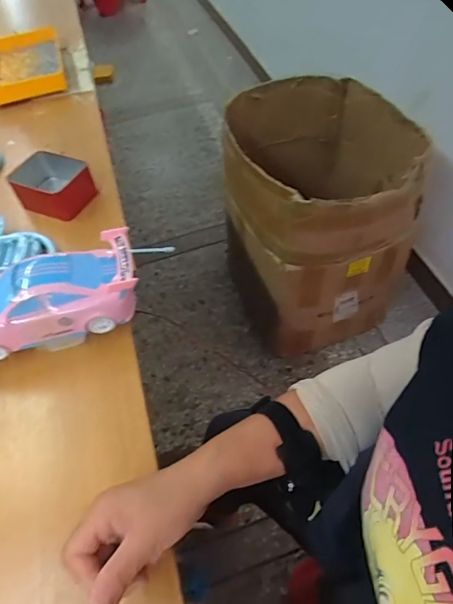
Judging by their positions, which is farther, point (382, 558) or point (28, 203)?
point (28, 203)

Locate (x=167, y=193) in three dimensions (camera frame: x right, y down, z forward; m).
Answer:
(-0.226, -0.419, 1.638)

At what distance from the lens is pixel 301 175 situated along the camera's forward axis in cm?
129.1

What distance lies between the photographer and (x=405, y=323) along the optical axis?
1385 millimetres

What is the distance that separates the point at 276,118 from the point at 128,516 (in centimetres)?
102.8

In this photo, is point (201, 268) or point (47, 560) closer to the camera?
point (47, 560)

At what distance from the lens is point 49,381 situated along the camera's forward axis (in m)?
0.447

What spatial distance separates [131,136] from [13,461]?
158.0cm

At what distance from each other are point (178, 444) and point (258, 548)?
320mm

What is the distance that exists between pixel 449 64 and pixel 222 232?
93.2 cm

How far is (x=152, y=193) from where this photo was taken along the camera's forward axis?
1639mm

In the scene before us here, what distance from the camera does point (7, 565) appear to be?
1.183ft

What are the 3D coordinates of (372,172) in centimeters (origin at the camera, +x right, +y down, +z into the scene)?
(39.9, -35.4, 116.0)

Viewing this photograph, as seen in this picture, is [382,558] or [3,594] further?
[3,594]

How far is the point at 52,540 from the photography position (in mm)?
369

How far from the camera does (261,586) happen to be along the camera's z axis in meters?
0.977

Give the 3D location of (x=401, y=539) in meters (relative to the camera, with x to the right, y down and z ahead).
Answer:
(0.099, 0.134, 0.240)

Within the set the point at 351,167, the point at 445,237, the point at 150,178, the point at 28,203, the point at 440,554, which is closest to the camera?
the point at 440,554

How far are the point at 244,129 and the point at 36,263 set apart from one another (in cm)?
86.1

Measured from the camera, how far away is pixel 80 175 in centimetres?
58.2

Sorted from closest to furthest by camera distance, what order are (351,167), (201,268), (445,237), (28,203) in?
(28,203), (445,237), (351,167), (201,268)

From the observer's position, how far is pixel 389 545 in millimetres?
245

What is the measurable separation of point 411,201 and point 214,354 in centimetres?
69.4
